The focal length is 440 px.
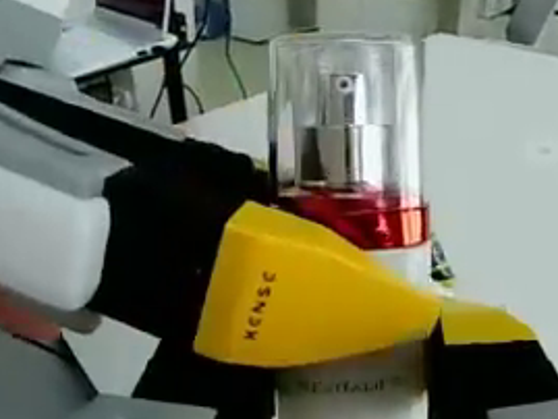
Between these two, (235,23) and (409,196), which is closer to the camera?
(409,196)

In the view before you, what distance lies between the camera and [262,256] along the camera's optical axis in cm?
7.1

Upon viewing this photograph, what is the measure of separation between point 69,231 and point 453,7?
3.15 m

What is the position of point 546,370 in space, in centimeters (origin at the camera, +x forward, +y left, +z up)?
(7.1, -5.0, -3.5)

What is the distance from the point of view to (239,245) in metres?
0.07

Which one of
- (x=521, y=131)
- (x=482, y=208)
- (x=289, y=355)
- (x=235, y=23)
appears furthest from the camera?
(x=235, y=23)

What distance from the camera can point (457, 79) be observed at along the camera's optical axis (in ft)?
2.60

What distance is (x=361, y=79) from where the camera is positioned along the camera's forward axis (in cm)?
9.1

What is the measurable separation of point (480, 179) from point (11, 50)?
512mm

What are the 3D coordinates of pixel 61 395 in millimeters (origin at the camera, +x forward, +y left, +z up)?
(293, 174, -154)

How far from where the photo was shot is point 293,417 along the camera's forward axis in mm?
106

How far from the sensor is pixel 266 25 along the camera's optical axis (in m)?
3.60

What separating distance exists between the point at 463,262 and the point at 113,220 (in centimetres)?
37.7

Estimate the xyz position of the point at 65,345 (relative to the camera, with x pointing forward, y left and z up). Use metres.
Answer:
(0.334, 0.185, -0.125)

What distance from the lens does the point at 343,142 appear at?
0.308 ft

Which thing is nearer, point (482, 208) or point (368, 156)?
point (368, 156)

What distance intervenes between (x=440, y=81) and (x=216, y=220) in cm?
82.4

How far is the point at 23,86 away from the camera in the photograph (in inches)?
4.28

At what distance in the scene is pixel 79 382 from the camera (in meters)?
0.31

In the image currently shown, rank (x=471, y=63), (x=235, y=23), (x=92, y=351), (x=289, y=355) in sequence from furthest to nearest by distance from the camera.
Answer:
(x=235, y=23), (x=471, y=63), (x=92, y=351), (x=289, y=355)

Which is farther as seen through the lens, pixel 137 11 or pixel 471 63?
pixel 471 63

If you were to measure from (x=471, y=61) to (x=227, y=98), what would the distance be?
6.358ft
